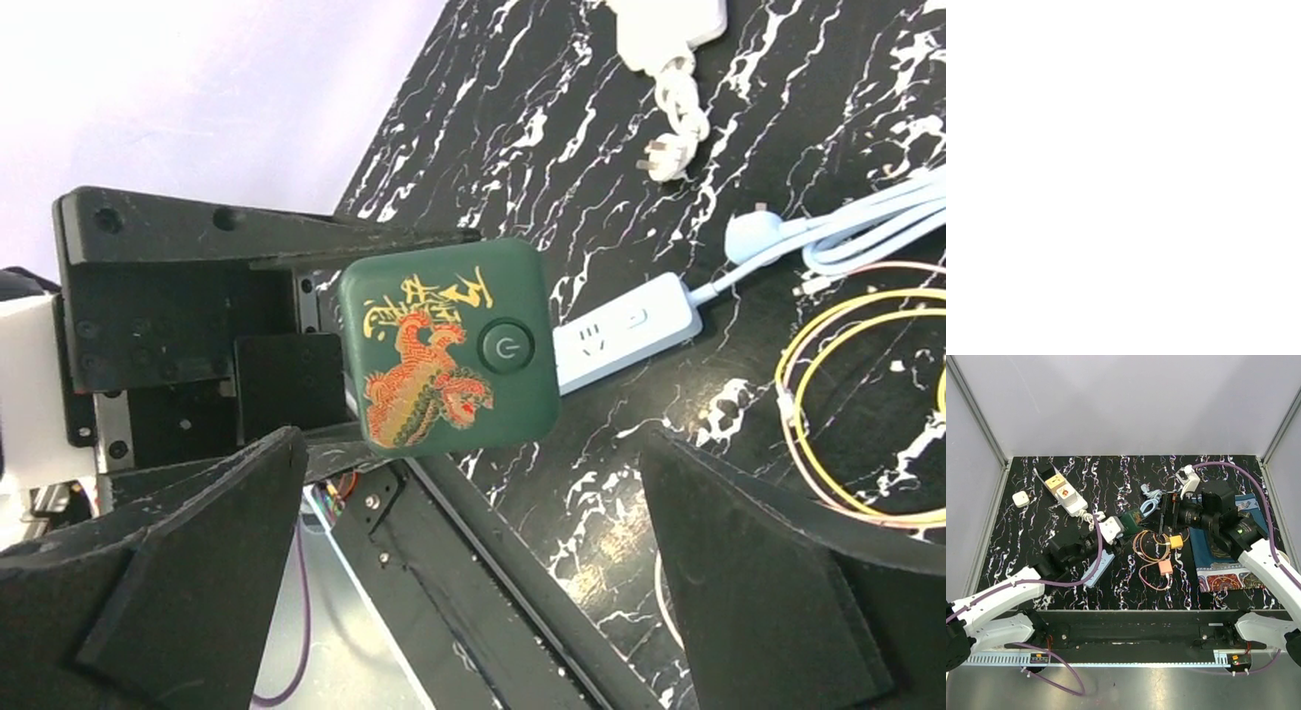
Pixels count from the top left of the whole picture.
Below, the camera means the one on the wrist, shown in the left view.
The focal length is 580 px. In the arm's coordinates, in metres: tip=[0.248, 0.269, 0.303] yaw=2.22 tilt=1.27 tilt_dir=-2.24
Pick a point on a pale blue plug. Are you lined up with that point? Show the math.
Pale blue plug: at (754, 234)
Spot straight below the gripper: (765, 499)
Gap right in the image ≈ 0.026 m
Gap up in the image ≈ 0.162 m
Image right, in the arm's axes = (cos(yaw), sin(yaw)) = (cos(2.22), sin(2.22)) = (-0.605, 0.797)
Image up, in the arm's axes = (-sin(yaw), cos(yaw)) = (-0.797, -0.605)
Move = gap right × image right + gap up × image up = 0.026 × (-0.605, 0.797) + 0.162 × (-0.797, -0.605) = (-0.145, -0.077) m
Goal = tip + move = (0.248, 0.269) + (-0.145, -0.077) = (0.103, 0.192) m
Distance to move = √((-0.145)² + (-0.077)²) = 0.164 m
Lined up (within 0.02 m)? 0.164 ≥ 0.02, so no
